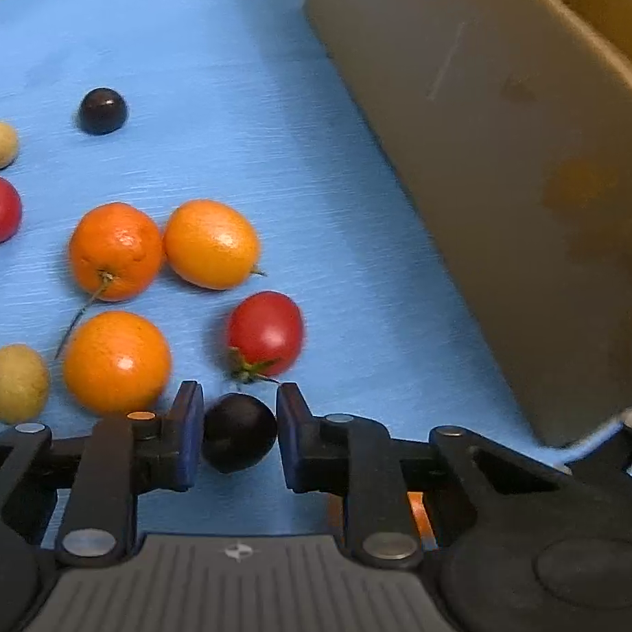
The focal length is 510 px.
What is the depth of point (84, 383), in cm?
16.6
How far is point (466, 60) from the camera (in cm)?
19.1
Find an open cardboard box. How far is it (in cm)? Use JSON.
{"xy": [532, 191], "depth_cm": 17.1}
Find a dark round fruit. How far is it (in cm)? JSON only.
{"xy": [240, 441], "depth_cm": 14.1}
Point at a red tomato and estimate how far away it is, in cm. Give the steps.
Location: (265, 335)
Endpoints: (261, 292), (268, 378)
Size in pixels = sqrt((268 - 261)**2 + (378 - 292)**2) = 86 px
Actual size ~ 3.3 cm
Depth = focal length * actual size / size in pixels = 510 * 3.3 / 86 = 19.6 cm
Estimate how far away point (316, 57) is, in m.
0.32
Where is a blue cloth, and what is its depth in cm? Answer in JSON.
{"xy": [326, 143], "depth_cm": 27.7}
